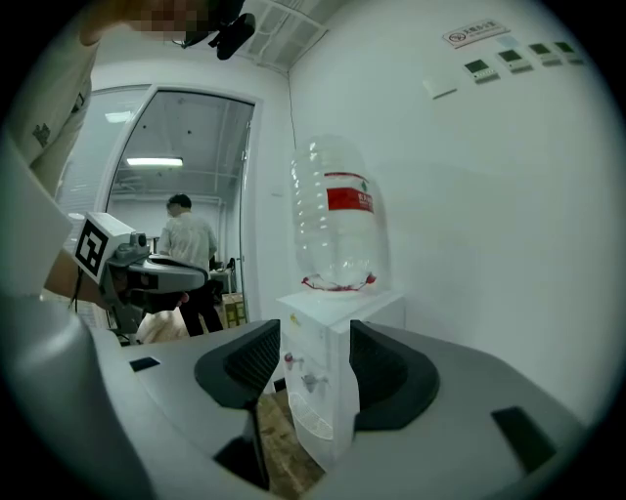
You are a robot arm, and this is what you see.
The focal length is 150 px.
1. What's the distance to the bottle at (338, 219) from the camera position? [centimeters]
34.1 centimeters
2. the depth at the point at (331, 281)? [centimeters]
38.0 centimeters
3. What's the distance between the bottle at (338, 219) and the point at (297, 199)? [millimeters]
139 millimeters
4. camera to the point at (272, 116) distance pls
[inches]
39.2 inches
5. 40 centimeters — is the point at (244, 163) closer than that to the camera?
No
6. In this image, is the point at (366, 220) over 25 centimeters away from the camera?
Yes
